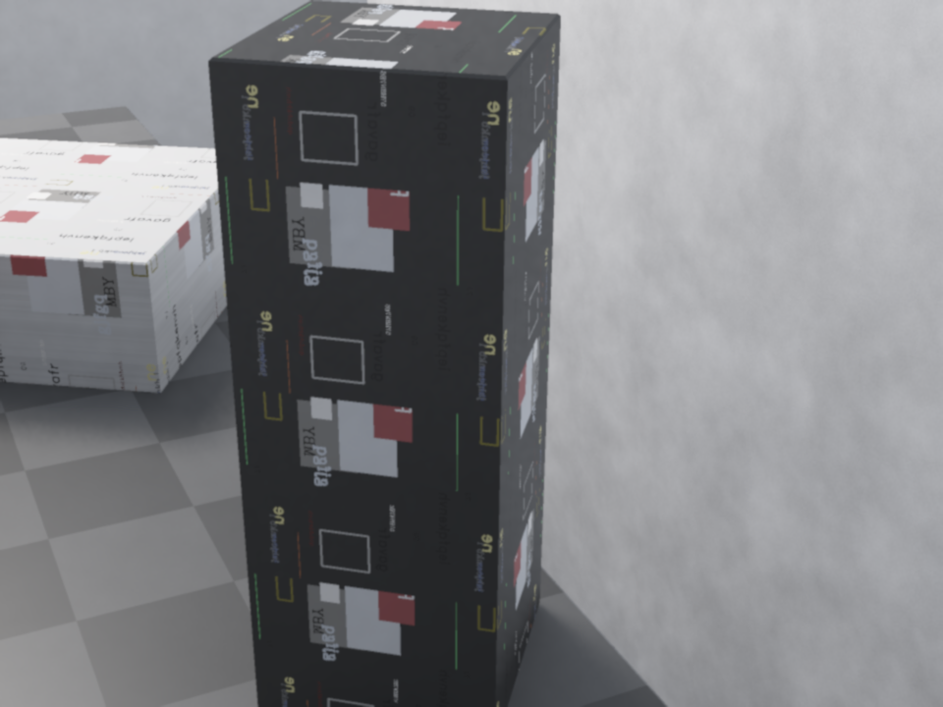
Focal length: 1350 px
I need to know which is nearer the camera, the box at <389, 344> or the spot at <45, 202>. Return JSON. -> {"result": "box at <389, 344>"}
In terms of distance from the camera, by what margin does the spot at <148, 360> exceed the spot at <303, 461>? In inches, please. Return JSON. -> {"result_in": 8.7}
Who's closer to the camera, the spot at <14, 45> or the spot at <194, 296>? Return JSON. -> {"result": "spot at <194, 296>"}
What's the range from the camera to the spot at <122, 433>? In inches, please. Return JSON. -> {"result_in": 22.0}
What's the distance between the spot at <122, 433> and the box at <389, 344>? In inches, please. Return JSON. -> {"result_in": 10.0}
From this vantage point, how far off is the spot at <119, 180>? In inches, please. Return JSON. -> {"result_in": 26.1}
